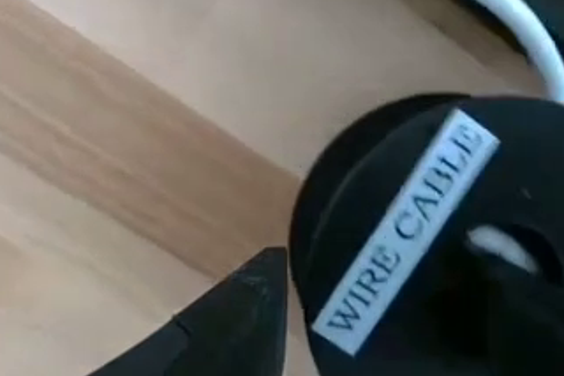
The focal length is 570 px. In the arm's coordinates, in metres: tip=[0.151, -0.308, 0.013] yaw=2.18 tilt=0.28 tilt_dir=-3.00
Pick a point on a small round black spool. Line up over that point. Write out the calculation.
Small round black spool: pixel (482, 272)
Going straight down, the gripper lands at: (387, 274)
Offset right in the image ≈ 0.014 m
Offset up in the image ≈ 0.003 m
Image right, in the arm's axes = (cos(yaw), sin(yaw)) = (cos(2.18), sin(2.18)) = (-0.572, 0.820)
Image up, in the arm's axes = (-sin(yaw), cos(yaw)) = (-0.820, -0.572)
Move = offset right × image right + offset up × image up = 0.014 × (-0.572, 0.820) + 0.003 × (-0.820, -0.572) = (-0.010, 0.010) m
Target = tip + move = (0.151, -0.308) + (-0.010, 0.010) = (0.141, -0.298) m
Length of the move = √((-0.010)² + 0.010²) = 0.014 m
Lined up already (within 0.02 m)? 0.014 < 0.02, so yes
